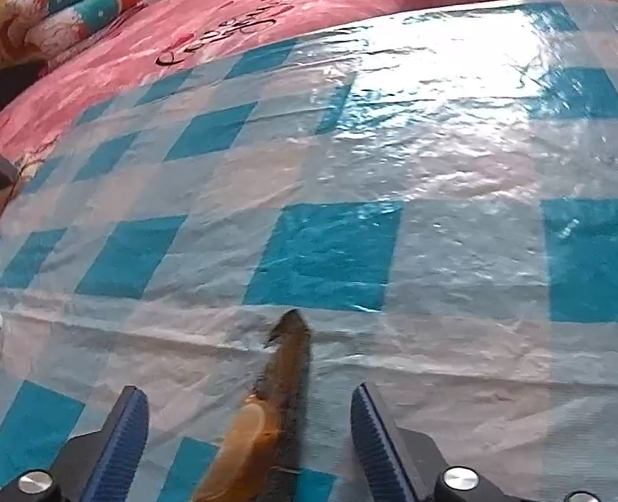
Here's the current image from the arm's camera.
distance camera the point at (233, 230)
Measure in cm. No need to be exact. 21cm.
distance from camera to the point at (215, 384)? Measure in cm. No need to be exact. 15cm.
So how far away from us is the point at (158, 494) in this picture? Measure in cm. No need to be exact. 13cm.
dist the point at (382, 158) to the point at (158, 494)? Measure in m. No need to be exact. 0.17m.
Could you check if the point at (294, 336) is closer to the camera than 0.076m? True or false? False.
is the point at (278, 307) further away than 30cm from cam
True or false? False.
